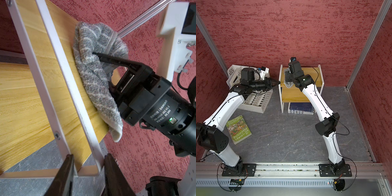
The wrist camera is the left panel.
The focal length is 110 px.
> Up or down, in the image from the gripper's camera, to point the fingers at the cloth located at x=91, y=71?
Up
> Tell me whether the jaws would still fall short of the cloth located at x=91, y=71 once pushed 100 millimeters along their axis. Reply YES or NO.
NO
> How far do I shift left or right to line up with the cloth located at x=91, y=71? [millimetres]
Right: 3 millimeters
